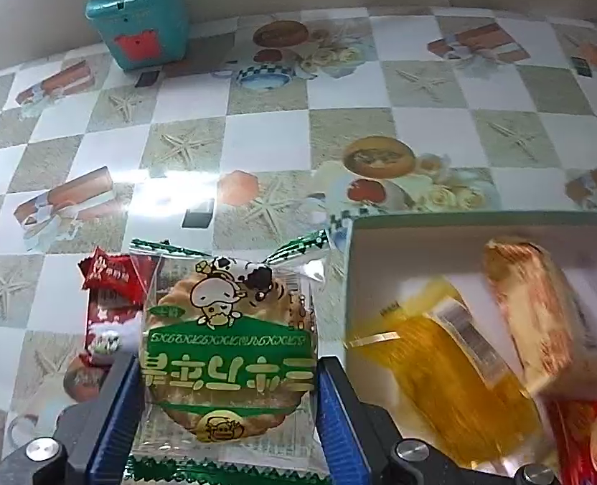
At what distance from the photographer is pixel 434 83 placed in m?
0.345

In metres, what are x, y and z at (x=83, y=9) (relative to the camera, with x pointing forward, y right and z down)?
(0.383, -0.218, -0.253)

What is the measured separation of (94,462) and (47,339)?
0.230 metres

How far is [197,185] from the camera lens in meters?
0.309

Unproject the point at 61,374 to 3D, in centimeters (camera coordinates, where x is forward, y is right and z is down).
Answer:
(24.5, -15.0, 8.6)

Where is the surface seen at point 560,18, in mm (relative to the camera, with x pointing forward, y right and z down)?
(370, 293, -236)

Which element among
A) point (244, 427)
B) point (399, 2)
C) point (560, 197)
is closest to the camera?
point (244, 427)

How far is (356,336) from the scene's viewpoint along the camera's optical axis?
0.219 meters

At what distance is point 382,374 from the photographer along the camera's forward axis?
9.24 inches

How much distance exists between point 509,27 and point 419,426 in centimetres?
37.2

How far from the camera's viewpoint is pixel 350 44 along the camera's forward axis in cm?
37.6

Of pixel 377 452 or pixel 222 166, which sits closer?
pixel 377 452

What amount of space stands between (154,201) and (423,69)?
251mm

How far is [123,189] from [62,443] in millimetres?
269

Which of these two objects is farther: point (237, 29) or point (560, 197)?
point (237, 29)

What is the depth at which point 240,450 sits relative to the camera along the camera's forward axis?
107mm

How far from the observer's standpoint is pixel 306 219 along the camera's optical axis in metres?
0.290

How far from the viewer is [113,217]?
0.302 meters

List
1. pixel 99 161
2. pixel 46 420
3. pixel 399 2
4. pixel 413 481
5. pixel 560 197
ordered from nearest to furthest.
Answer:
pixel 413 481 → pixel 46 420 → pixel 560 197 → pixel 99 161 → pixel 399 2

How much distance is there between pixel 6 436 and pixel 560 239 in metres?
0.389

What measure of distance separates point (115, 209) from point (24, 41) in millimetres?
291

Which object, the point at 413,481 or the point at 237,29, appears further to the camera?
the point at 237,29

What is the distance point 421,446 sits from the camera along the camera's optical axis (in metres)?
0.081
